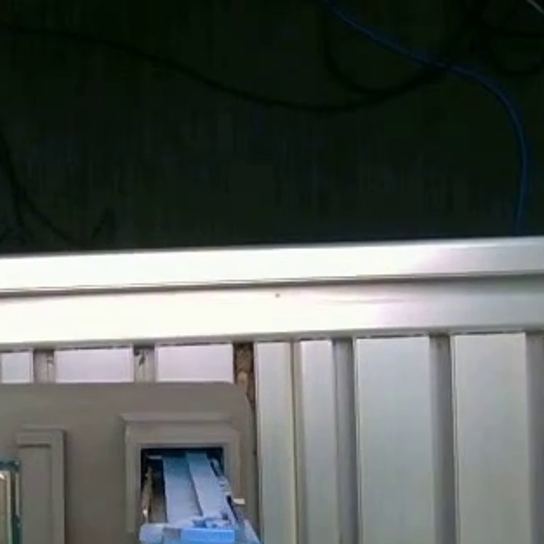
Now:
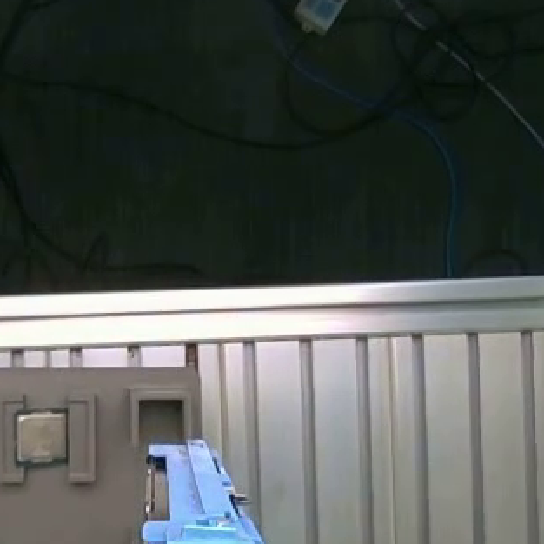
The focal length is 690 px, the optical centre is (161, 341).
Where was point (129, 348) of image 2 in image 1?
[136, 349]
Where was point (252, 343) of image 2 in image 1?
[340, 342]
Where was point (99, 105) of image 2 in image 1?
[105, 59]
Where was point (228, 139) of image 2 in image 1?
[257, 99]
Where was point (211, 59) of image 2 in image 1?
[236, 5]
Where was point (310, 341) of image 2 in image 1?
[438, 339]
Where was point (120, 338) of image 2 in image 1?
[112, 333]
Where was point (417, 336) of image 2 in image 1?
out of view
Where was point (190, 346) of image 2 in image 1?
[232, 348]
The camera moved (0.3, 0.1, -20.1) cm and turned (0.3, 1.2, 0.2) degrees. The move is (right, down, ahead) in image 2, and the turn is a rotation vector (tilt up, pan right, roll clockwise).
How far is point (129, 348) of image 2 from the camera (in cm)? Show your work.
Match in image 1: (136, 349)
Lens distortion: small
Without the rotation = (136, 349) rotated by (-0.3, -1.2, -0.2) degrees = (122, 353)
Parallax in x = 122 - 129 = -7 px, too small to triangulate
Estimated depth ≈ 47.8 cm
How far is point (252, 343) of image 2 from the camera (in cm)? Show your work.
Match in image 1: (340, 342)
Lens distortion: small
Without the rotation = (340, 342) rotated by (-0.3, -1.2, -0.2) degrees = (325, 345)
Parallax in x = 325 - 252 = 73 px
Pixels from centre = 325 - 161 = 164 px
Depth = (focal length · move right - pixels from centre · move ahead) / parallax = (690 · 0.3 - 164 · (-20.1)) / 73 = (207 - (-3296.4)) / 73 = 3503.4 / 73 = 48.0 cm
